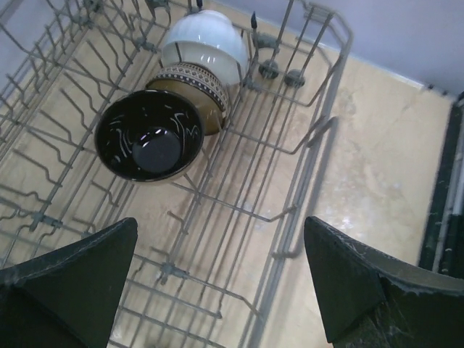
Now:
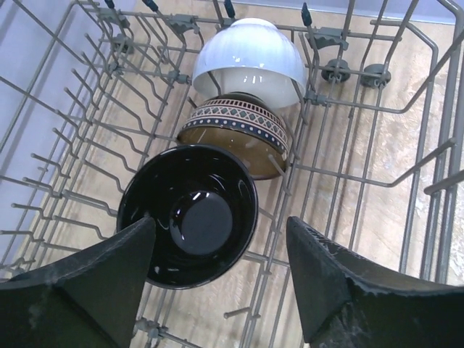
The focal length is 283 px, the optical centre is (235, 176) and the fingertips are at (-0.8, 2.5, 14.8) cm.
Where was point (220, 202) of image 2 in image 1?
[174, 140]
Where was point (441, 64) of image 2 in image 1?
[329, 74]
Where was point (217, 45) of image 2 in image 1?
[189, 23]
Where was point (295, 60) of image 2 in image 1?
[242, 50]
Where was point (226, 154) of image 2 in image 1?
[187, 103]
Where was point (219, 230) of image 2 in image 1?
[168, 159]
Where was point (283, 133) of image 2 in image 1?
[225, 98]
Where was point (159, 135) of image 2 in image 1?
[121, 88]
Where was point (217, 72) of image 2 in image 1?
[181, 46]
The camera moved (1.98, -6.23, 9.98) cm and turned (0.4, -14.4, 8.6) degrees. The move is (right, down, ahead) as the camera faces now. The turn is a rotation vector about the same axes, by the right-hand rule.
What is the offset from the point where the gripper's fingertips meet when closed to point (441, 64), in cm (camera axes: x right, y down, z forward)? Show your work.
Match in image 1: (329, 74)
Lens distortion: small
Corrected for the turn = (329, 74) rotated by (-0.4, 14.4, -8.6) degrees = (397, 44)
Shift in x = 397 - 441 = -44 px
Pixels from centre = 397 - 235 = 162 px
Depth = (focal length * move right - pixels from centre * move ahead) / shift = (283 * 1.98 - 162 * 9.98) / (-44) = (560.34 - 1616.76) / (-44) = -1056.42 / (-44) = 24.0 cm
Right of the camera: about 17.7 cm
Down from the camera: about -9.7 cm
Offset = (right, down, depth) - fingertips = (17.7, -9.7, 24.0) - (-0.8, 2.5, 14.8) = (18.5, -12.2, 9.2) cm
Is that point where the fingertips would close? no
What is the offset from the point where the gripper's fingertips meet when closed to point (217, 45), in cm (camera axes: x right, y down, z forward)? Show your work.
Match in image 1: (189, 23)
Lens distortion: small, but the shift is too small to rely on once the turn is undone
Depth by eye: about 25.8 cm
Right of the camera = (x - centre x) * depth / focal length = (217 - 235) * 25.8 / 283 = -1.6 cm
Down from the camera = (y - centre y) * depth / focal length = (45 - 176) * 25.8 / 283 = -11.9 cm
Offset = (right, down, depth) - fingertips = (-1.6, -11.9, 25.8) - (-0.8, 2.5, 14.8) = (-0.8, -14.4, 11.0) cm
Is that point where the fingertips would close? no
